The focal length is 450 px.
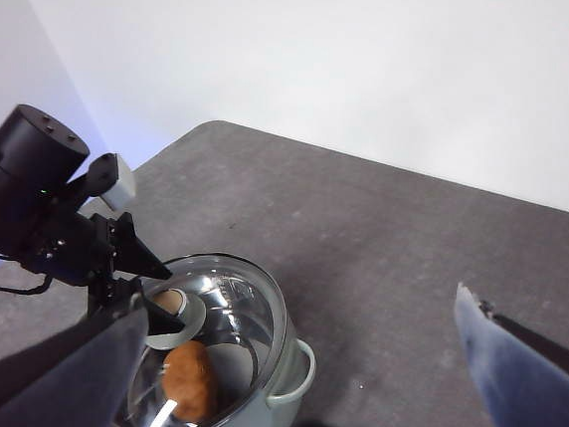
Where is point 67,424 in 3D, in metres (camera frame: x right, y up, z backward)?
(-0.044, -0.043, -0.092)

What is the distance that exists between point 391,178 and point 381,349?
1.154 feet

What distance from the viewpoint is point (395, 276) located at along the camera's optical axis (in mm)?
618

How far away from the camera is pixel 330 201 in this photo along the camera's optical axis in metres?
0.77

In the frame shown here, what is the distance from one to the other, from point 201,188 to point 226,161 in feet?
0.29

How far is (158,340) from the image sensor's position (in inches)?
15.78

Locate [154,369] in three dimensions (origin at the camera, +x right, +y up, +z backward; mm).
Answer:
(-134, -163, -472)

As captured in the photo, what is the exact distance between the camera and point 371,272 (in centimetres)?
62.9

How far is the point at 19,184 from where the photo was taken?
1.065ft

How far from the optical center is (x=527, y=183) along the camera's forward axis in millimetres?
656

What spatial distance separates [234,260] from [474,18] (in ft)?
1.40

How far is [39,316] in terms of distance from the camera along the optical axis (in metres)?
0.67

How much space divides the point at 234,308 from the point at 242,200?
0.31 meters

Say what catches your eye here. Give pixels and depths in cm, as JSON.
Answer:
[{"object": "potato", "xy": [189, 378], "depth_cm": 43.5}]

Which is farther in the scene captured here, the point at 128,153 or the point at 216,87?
the point at 128,153

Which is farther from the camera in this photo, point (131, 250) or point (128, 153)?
point (128, 153)

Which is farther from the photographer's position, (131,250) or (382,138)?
(382,138)

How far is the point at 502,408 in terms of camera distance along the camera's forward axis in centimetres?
10.5
